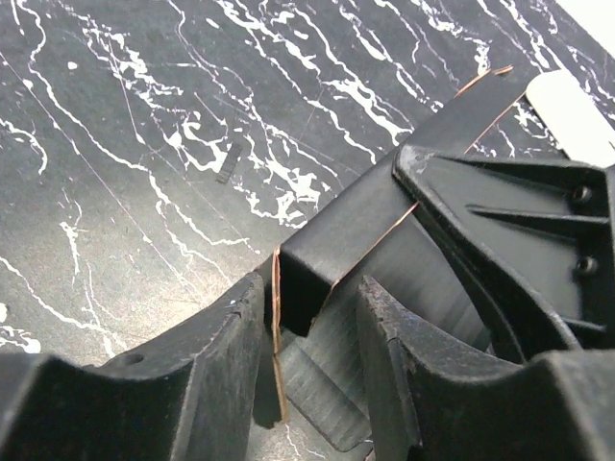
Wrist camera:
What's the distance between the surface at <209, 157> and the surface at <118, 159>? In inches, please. ~2.0 inches.
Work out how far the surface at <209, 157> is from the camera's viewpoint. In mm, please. ~251 millimetres.
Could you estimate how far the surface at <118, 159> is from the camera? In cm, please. ~23.0 centimetres.
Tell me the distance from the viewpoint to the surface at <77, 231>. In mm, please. ~207 millimetres.
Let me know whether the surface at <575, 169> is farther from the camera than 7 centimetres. Yes.
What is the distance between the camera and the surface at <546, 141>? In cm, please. ~38.5 centimetres.
